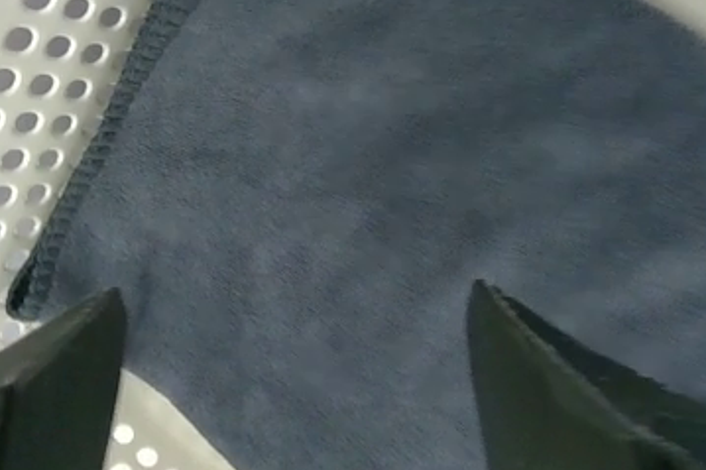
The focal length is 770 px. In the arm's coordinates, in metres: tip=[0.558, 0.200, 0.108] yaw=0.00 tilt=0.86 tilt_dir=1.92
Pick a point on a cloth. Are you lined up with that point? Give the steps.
Cloth: at (406, 109)
Going straight down, the gripper lands at: (383, 262)
Error right in the picture ≈ 0.008 m
Error up in the picture ≈ 0.041 m
Picture right, in the arm's axes = (cos(yaw), sin(yaw)) = (cos(0.00), sin(0.00)) = (1.000, 0.000)
Picture up, in the arm's axes = (-sin(yaw), cos(yaw)) = (0.000, 1.000)
Move = error right × picture right + error up × picture up = 0.008 × (1.000, 0.000) + 0.041 × (0.000, 1.000) = (0.008, 0.041) m
Target = tip + move = (0.558, 0.200) + (0.008, 0.041) = (0.566, 0.241) m
Distance to move = √(0.008² + 0.041²) = 0.042 m
Lined up (within 0.02 m)? 0.042 ≥ 0.02, so no
